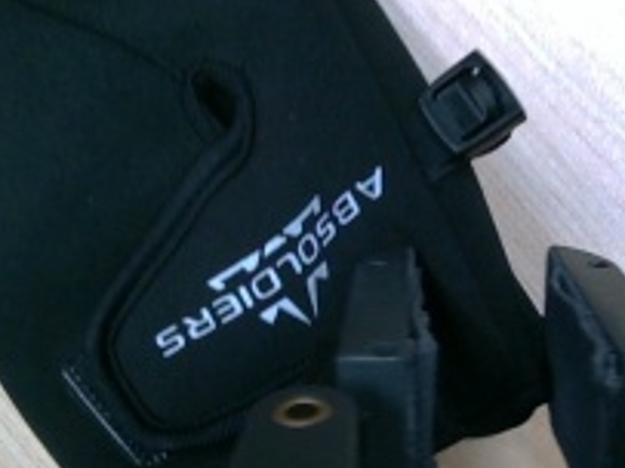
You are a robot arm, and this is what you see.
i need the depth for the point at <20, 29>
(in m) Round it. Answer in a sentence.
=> The range from the camera to the point at <20, 29> is 0.14 metres.
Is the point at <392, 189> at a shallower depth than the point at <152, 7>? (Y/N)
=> Y
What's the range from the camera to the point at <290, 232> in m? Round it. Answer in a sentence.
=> The range from the camera to the point at <290, 232> is 0.12 metres.
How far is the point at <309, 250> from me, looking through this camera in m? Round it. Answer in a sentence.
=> The distance from the camera to the point at <309, 250> is 0.11 metres.
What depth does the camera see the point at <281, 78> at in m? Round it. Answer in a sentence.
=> The point at <281, 78> has a depth from the camera of 0.12 metres.
